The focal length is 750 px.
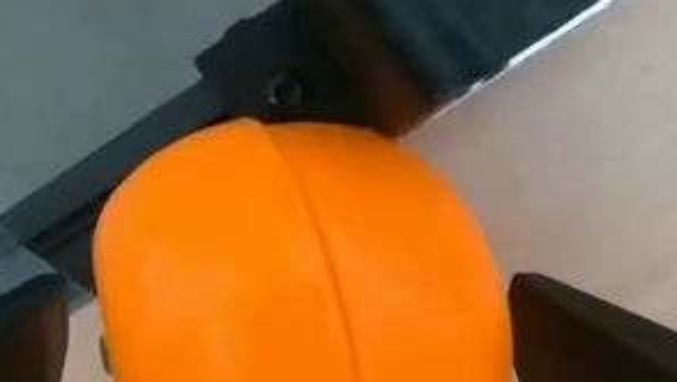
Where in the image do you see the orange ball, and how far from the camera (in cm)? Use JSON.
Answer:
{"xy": [305, 334], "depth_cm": 7.8}

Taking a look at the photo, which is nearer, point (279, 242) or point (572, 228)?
point (279, 242)

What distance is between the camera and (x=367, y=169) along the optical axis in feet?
0.289

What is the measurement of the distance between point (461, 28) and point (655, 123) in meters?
0.070

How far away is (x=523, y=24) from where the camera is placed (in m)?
0.070

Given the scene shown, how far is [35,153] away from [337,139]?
6.6 centimetres

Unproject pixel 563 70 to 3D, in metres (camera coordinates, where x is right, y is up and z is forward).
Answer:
(0.036, 0.020, 0.126)

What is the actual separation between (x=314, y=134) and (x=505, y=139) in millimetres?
46

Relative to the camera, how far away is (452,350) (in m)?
0.084

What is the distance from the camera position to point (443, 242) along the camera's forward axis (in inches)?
3.44

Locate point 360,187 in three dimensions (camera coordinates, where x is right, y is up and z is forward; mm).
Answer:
(2, 0, 86)

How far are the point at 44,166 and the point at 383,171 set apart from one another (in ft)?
0.231

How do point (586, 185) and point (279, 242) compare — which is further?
point (586, 185)

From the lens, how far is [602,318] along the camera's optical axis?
9.5 centimetres

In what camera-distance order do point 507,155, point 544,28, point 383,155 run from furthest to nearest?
point 507,155 > point 383,155 > point 544,28

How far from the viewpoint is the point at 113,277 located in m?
0.080

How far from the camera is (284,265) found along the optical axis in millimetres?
78

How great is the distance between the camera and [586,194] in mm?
128
